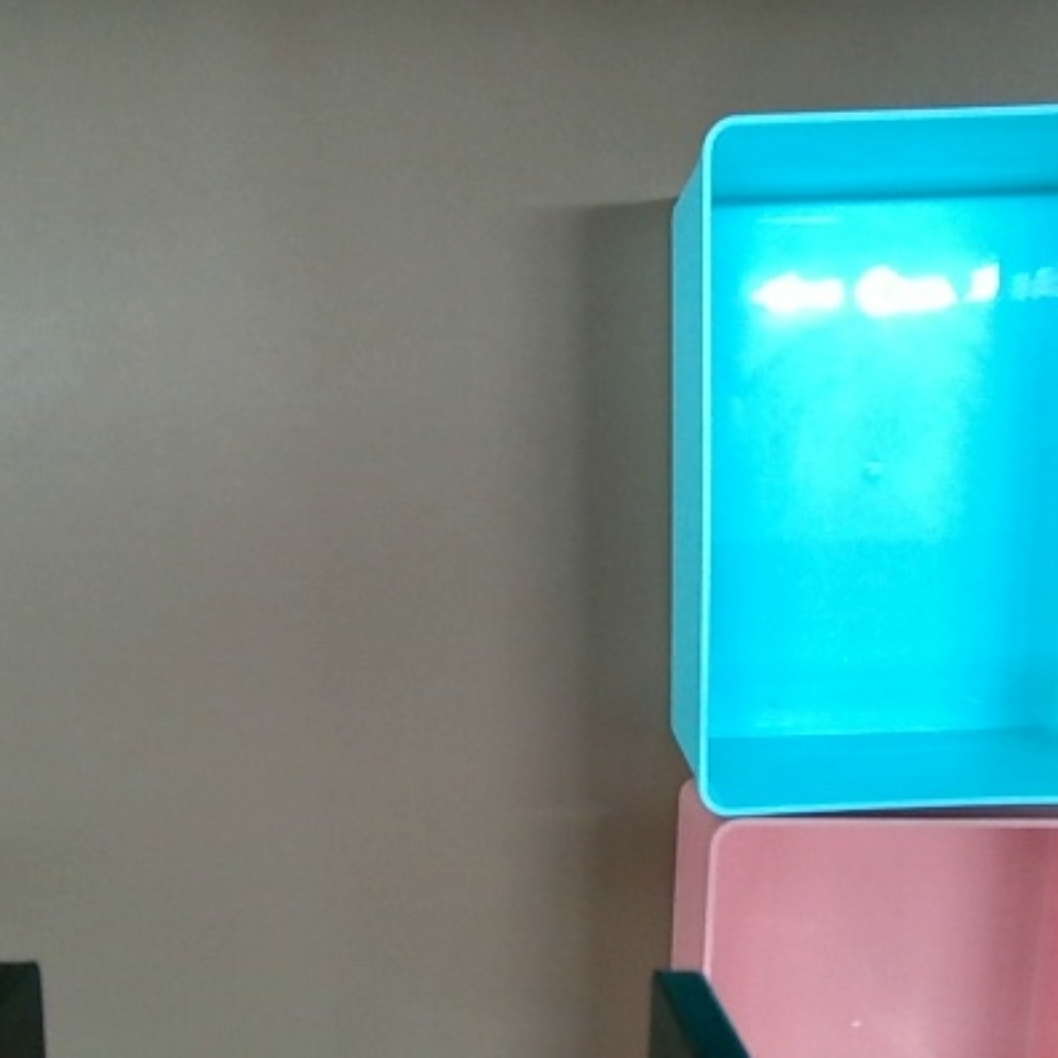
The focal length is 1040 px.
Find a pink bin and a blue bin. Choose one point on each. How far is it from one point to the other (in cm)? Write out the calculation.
Pink bin: at (965, 979), depth: about 61.1 cm
Blue bin: at (955, 319), depth: about 55.6 cm
Offset across the image: about 37.9 cm
Depth offset = 61.1 - 55.6 = 5.5 cm
Straight-line distance = sqrt(offset across the image^2 + depth offset^2) = sqrt(37.9^2 + 5.5^2) = 38.3 cm
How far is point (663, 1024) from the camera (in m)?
0.14
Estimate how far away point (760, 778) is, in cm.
53.0
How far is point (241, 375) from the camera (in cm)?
56.3
